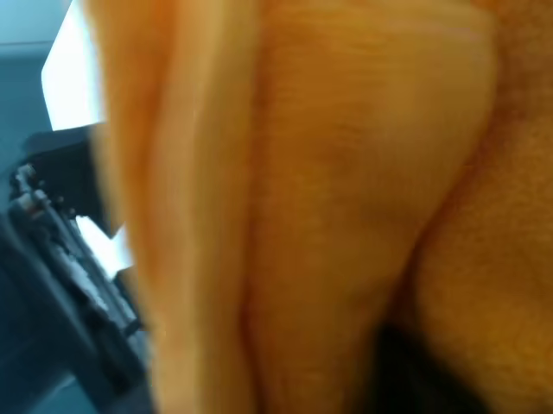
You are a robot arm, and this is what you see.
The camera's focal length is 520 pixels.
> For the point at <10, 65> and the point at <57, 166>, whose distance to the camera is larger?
The point at <10, 65>.
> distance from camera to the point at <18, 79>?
70.9 centimetres.
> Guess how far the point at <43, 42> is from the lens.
66.5 centimetres.
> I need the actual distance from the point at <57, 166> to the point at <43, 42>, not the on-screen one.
55.7 centimetres.
